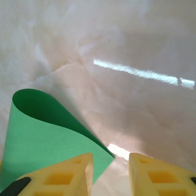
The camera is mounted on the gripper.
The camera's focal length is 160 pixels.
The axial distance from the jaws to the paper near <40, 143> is 3 centimeters.
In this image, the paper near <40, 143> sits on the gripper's left.
